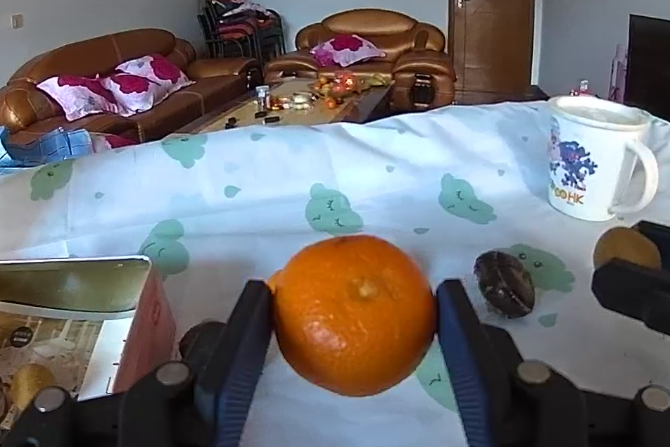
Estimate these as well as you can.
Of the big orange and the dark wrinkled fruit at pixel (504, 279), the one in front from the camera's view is the big orange.
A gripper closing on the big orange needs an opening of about 1.6 inches.
